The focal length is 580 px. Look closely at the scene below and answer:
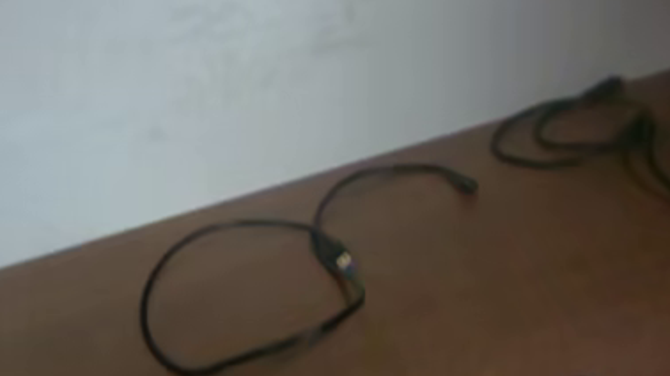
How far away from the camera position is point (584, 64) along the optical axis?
653 millimetres

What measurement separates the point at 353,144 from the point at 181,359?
31.6cm

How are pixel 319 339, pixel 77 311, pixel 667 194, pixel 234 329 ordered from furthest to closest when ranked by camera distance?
1. pixel 77 311
2. pixel 667 194
3. pixel 234 329
4. pixel 319 339

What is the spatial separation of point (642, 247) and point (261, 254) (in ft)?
0.977

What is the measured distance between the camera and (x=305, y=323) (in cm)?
42.0

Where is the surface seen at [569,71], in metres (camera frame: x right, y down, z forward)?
(0.252, -0.126, 0.654)

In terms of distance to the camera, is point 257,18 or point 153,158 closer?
point 257,18

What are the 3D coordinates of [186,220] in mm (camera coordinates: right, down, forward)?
(-163, 36, 619)

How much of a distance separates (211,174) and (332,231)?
0.173 meters

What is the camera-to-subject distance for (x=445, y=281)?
429 mm

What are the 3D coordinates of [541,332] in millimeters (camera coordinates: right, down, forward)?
(125, 89, 364)

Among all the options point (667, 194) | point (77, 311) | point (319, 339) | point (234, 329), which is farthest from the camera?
point (77, 311)

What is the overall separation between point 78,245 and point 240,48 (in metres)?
0.290

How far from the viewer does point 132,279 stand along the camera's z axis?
53.6 centimetres

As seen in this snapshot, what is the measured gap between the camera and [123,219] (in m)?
0.628

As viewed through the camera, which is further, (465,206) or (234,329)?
(465,206)

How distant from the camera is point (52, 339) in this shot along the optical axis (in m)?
0.474

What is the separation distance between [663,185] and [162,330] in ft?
1.356

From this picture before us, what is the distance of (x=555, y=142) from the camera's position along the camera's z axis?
0.578 meters

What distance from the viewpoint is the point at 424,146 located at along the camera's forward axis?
0.644m

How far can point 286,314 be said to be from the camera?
43.6 centimetres

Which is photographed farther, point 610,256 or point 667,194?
point 667,194

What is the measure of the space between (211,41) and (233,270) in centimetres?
23.1
